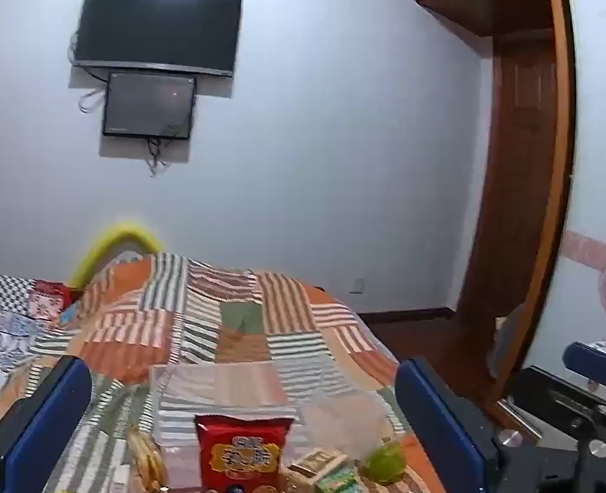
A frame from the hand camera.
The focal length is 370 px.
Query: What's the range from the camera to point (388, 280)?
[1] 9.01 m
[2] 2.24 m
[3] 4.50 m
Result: [2] 2.24 m
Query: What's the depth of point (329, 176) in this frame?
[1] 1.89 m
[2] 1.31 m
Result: [1] 1.89 m
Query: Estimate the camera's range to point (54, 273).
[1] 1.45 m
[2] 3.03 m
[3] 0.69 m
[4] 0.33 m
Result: [1] 1.45 m
